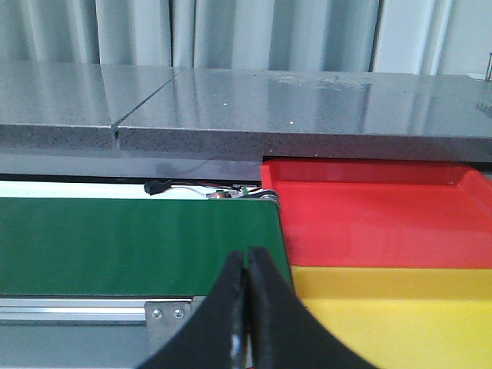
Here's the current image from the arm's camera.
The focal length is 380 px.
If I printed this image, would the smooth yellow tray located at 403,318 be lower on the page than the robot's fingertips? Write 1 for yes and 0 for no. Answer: 1
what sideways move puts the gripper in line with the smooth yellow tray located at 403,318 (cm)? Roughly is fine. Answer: right: 14
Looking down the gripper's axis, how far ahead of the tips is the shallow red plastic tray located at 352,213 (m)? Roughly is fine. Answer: 0.37
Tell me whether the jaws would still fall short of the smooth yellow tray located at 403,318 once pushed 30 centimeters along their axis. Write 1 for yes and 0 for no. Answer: 0
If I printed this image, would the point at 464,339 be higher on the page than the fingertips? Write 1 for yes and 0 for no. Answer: 0
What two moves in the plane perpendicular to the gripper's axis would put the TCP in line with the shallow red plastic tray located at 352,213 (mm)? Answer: right: 144, then down: 161
